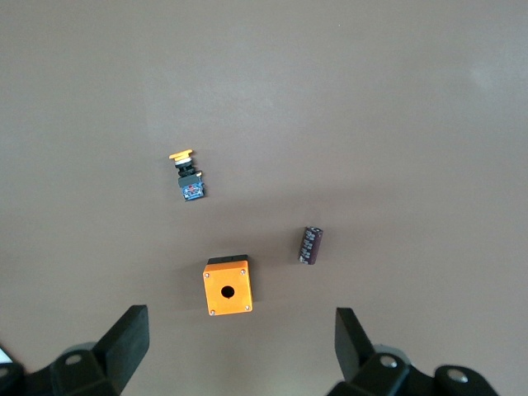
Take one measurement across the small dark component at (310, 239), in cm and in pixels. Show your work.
Physical size ≈ 6.5 cm
Opposite edges: (305, 263), (314, 227)
Apparent size = sqrt((314 - 305)^2 + (263 - 227)^2) = 37 px
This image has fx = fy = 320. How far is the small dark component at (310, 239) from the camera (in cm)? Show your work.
Distance = focal length * physical size / apparent size = 320 * 6.5 / 37 = 56.2 cm
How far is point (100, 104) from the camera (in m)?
0.518
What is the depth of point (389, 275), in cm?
59.0
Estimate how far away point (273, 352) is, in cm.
61.1
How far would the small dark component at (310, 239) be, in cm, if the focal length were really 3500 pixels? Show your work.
Distance = focal length * physical size / apparent size = 3500 * 6.5 / 37 = 614.9 cm
